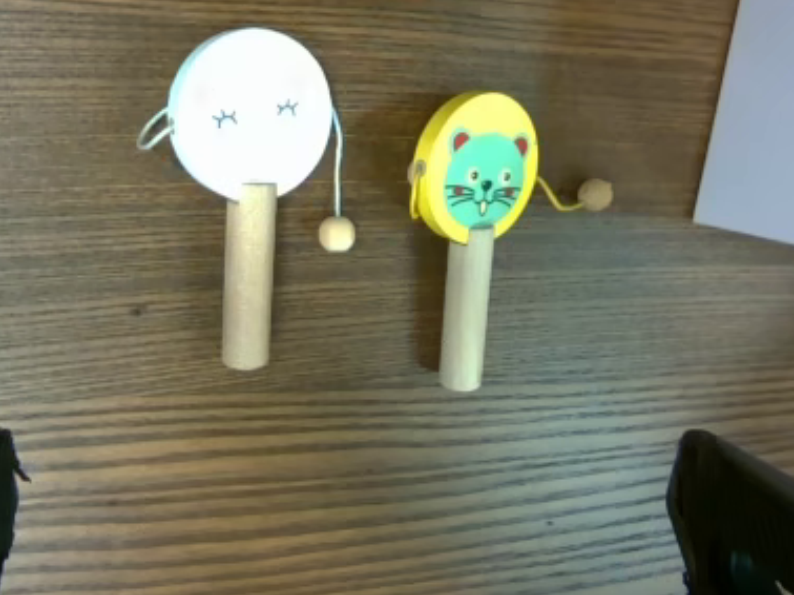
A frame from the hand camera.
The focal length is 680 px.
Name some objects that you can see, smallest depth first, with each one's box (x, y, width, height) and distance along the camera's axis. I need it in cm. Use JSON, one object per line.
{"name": "white rattle drum", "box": [139, 27, 214, 343], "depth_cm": 19.7}
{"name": "yellow rattle drum", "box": [410, 93, 201, 298], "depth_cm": 21.8}

